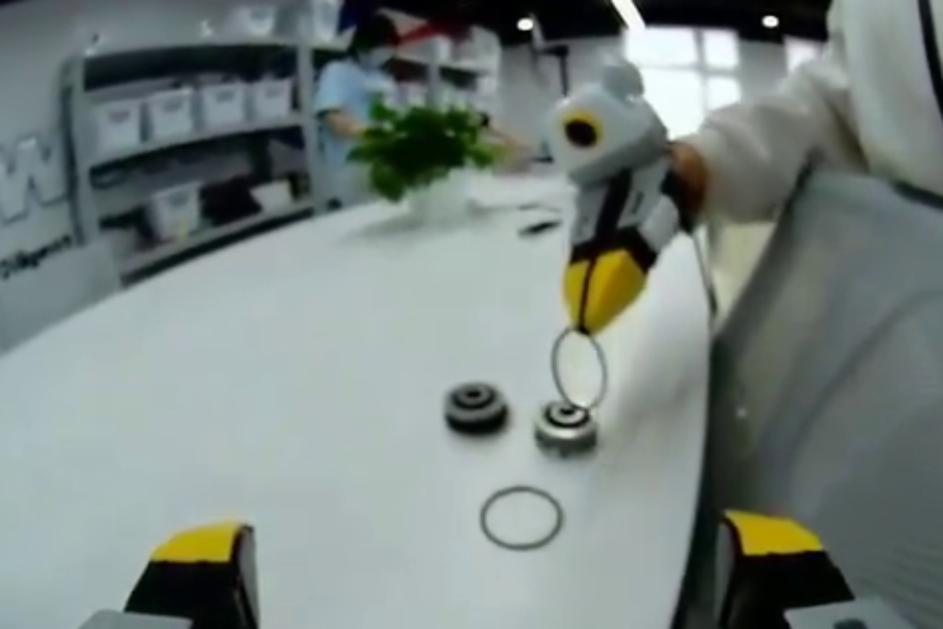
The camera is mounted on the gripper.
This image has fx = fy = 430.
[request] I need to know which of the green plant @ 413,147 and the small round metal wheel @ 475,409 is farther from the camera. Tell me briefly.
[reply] The green plant is farther.
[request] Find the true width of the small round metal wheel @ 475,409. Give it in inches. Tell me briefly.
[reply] That'd be about 1.6 in.
